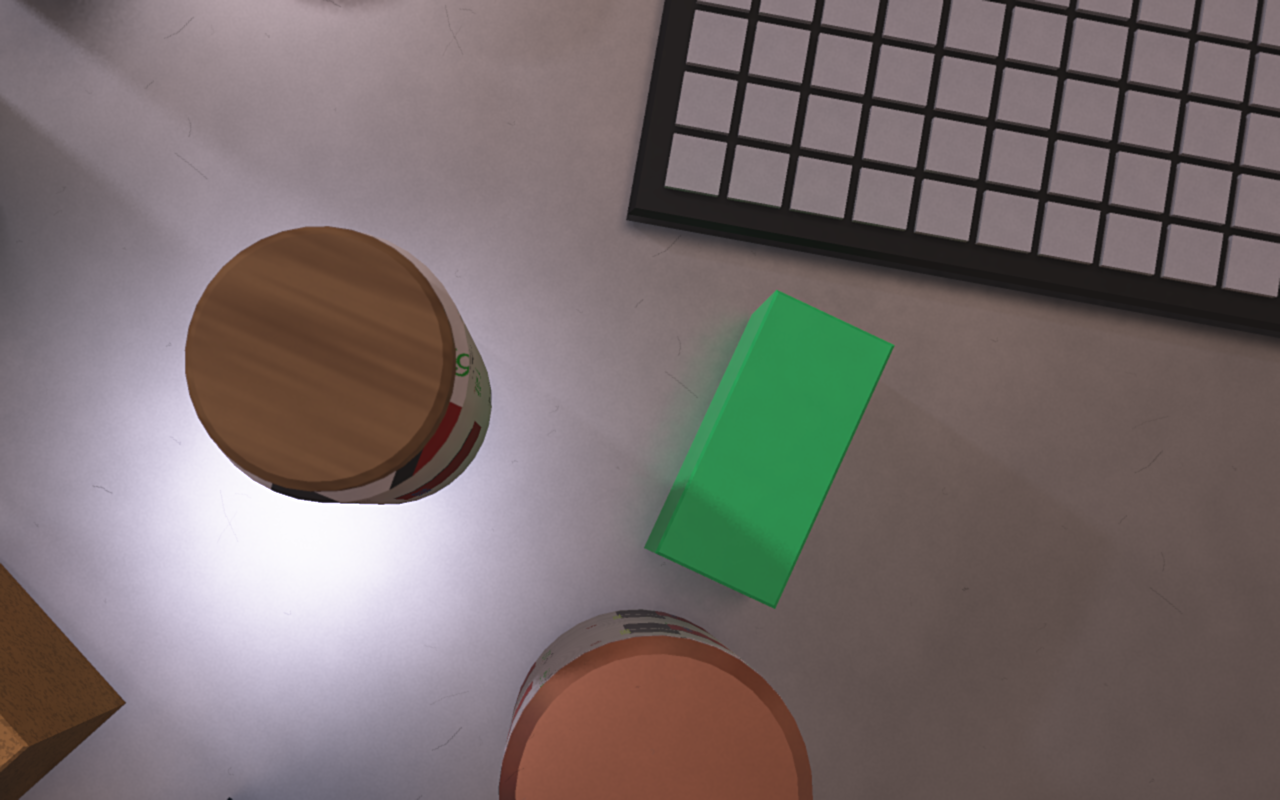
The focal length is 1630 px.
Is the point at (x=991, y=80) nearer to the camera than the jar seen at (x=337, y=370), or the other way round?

The jar seen at (x=337, y=370) is the nearer one.

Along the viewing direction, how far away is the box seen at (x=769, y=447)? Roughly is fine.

Roughly 0.44 metres from the viewpoint.

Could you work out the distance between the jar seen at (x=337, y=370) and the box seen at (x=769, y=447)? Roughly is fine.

Close to 0.14 metres.

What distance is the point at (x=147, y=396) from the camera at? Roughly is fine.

Its depth is about 0.49 metres.

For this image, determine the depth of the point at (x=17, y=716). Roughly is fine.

It's 0.40 metres away.

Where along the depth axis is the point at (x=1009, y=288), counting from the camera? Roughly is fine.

The depth is 0.50 metres.

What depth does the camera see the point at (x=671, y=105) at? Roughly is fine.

Roughly 0.49 metres.

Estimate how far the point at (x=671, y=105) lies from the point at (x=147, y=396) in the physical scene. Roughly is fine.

I'd say 0.18 metres.

